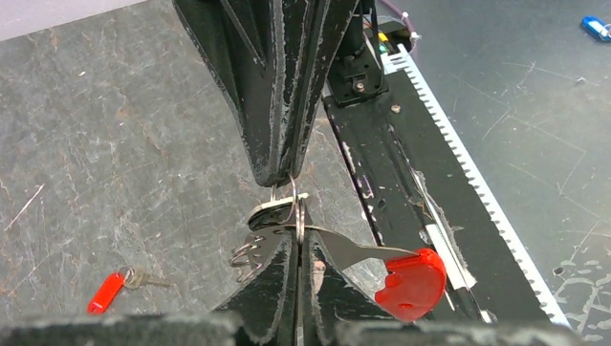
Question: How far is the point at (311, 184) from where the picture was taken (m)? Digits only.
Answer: 0.47

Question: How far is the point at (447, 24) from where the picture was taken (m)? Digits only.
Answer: 0.58

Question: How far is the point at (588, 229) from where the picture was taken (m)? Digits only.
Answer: 0.39

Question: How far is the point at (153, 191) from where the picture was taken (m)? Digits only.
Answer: 0.49

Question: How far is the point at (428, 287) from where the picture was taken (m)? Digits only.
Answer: 0.17

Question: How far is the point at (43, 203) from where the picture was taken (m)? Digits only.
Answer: 0.50

